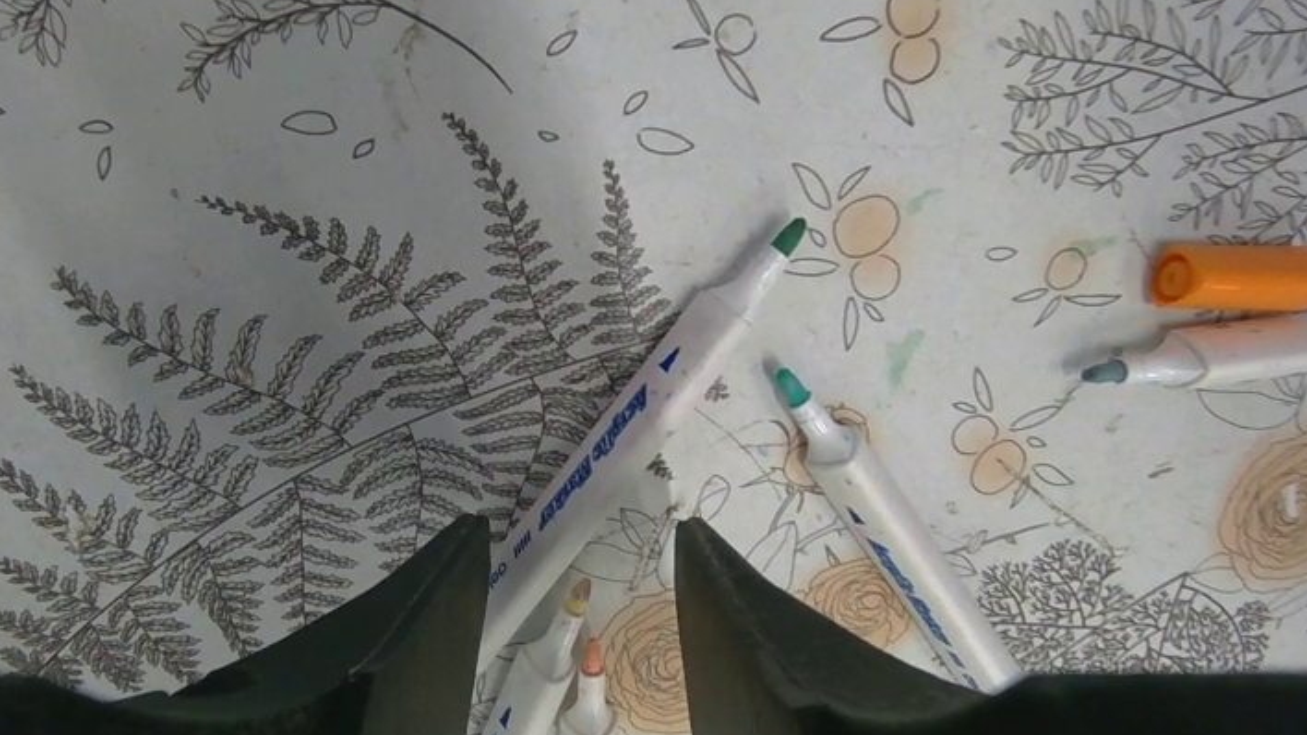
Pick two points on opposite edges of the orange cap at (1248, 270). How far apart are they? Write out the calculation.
Actual size ~ 1.3 cm
Edge pixels: (1248, 311), (1249, 244)
Apparent size = sqrt((1249 - 1248)**2 + (311 - 244)**2) = 67 px
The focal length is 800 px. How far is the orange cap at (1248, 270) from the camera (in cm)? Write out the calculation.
Depth = focal length * actual size / apparent size = 800 * 1.3 / 67 = 15.5 cm
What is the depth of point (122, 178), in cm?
13.0
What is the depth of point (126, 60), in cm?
12.5
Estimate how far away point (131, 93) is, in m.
0.126
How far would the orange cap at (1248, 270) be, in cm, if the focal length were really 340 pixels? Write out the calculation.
Depth = focal length * actual size / apparent size = 340 * 1.3 / 67 = 6.6 cm
